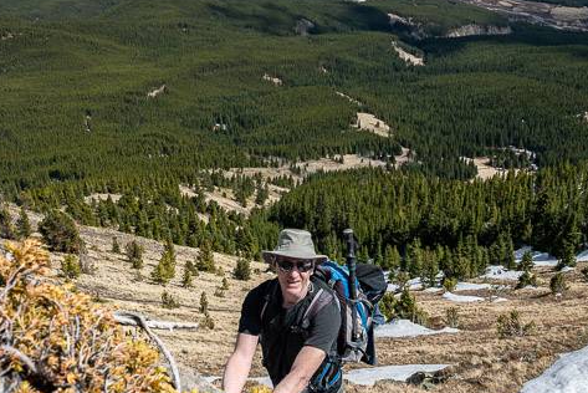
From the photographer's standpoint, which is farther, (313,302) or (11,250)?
(313,302)

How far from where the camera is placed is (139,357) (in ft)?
20.6

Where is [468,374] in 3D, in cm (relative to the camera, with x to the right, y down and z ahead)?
(476, 488, 1863)

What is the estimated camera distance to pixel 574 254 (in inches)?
2620

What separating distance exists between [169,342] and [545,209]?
64893 millimetres

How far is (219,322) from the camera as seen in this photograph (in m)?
34.8

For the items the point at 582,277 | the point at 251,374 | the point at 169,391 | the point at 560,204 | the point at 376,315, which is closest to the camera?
the point at 169,391

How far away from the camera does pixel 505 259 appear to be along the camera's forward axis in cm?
7246

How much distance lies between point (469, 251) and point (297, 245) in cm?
6675

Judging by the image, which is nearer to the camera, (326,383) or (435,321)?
(326,383)

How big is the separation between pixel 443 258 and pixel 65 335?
68.0m

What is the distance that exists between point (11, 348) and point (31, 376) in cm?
34

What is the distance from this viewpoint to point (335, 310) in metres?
8.41

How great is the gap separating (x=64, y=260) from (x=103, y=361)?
34269 mm

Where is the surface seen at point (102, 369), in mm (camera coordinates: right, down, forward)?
(-1766, 1588, 6044)

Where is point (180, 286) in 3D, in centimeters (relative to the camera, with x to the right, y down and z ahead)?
(-807, 636, 4650)

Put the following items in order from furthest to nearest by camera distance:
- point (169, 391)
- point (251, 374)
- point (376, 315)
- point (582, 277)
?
1. point (582, 277)
2. point (251, 374)
3. point (376, 315)
4. point (169, 391)

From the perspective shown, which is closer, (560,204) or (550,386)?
(550,386)

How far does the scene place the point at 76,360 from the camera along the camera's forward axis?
5931 mm

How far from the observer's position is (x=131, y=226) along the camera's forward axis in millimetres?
75050

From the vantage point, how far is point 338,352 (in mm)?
9030

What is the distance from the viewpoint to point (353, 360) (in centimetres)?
970

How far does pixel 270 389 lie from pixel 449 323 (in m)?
27.2
